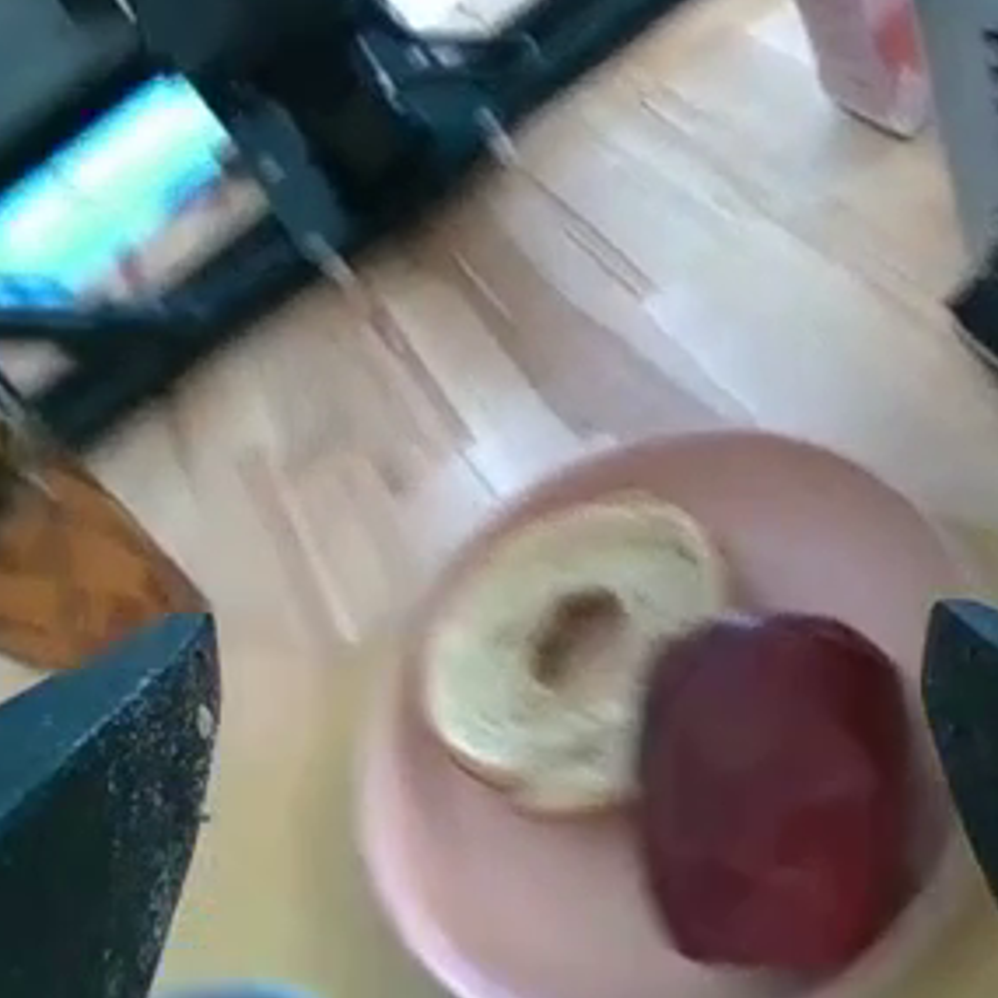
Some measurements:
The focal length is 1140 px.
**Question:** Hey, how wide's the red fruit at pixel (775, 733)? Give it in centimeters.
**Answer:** 6.1

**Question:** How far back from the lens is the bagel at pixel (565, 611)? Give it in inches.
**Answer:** 14.8

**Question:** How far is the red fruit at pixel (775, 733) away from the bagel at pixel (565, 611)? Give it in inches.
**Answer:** 4.8

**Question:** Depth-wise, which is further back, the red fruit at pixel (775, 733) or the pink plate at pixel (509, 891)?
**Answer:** pink plate

